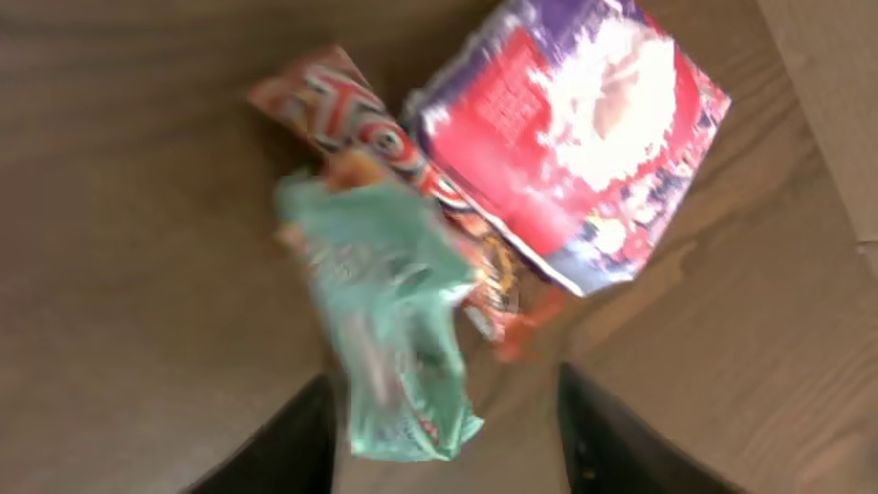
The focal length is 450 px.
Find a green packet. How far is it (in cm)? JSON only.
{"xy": [391, 273], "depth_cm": 17.5}
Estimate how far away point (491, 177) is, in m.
0.190
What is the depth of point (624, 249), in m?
0.203
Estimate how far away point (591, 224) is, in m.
0.198
